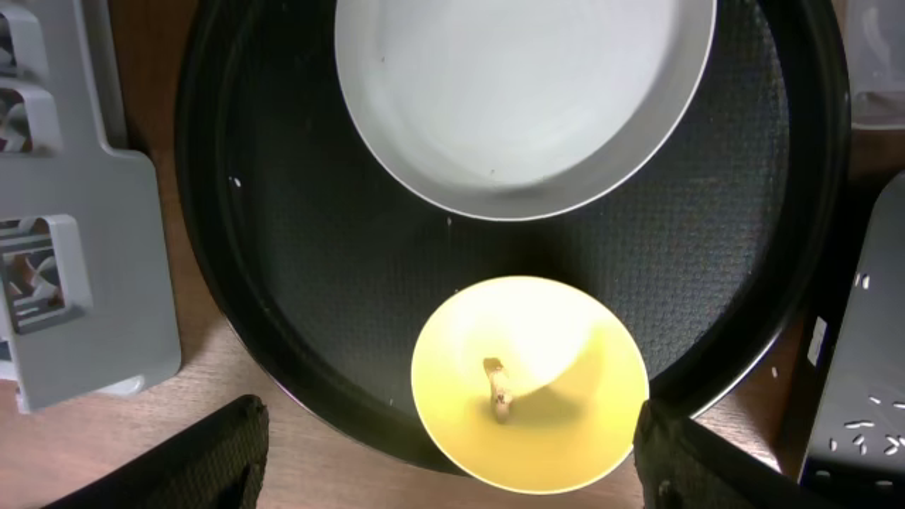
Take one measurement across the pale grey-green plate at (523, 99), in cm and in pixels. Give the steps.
True size: about 17.6 cm
Edges: (348, 110), (685, 110)
Apparent size = 685 - 348 = 337 px
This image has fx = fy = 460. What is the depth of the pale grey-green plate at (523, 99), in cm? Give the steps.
Distance = focal length * true size / apparent size = 460 * 17.6 / 337 = 24.0 cm
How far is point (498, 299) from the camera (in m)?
0.265
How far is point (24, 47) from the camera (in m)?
0.253
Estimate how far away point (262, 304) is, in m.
0.318
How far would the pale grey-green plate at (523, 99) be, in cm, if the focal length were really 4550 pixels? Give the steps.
Distance = focal length * true size / apparent size = 4550 * 17.6 / 337 = 237.6 cm
